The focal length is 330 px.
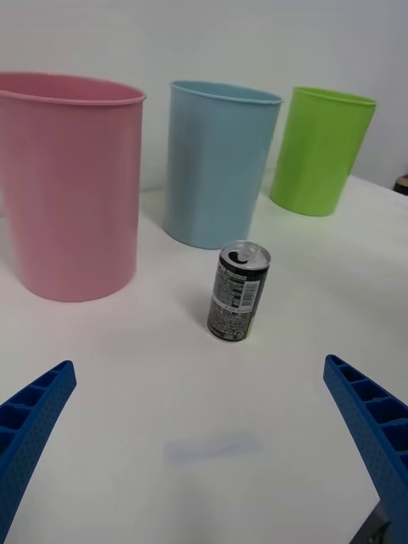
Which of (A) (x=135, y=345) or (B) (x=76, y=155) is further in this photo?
(A) (x=135, y=345)

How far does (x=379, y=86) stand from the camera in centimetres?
101.1

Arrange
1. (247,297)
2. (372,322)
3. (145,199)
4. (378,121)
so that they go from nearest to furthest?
(247,297), (372,322), (145,199), (378,121)

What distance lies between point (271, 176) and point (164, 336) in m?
0.64

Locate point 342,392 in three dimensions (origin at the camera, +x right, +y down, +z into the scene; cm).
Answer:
(5.4, 4.5, 12.7)

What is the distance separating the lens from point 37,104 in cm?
27.0

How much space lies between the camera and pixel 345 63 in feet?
2.86

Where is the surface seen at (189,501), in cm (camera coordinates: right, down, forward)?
(-1.0, 16.5, 24.0)

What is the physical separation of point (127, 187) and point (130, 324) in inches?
6.06

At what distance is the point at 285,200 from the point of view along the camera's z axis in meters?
0.72

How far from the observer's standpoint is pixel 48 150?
11.58 inches

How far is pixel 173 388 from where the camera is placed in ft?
1.04

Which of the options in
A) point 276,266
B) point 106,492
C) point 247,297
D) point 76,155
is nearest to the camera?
point 106,492

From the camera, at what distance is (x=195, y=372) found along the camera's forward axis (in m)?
0.34

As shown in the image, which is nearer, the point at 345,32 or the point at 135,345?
the point at 135,345

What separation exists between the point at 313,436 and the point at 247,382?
7.5 centimetres

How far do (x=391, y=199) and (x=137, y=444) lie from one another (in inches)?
34.46

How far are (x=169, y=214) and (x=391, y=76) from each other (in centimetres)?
94.9

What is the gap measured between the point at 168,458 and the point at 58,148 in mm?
278

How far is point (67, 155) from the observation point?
0.983ft

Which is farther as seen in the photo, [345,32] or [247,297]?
[345,32]

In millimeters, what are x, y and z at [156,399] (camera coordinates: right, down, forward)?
(-42, 115, 307)

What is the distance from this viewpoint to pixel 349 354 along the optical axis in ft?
1.25
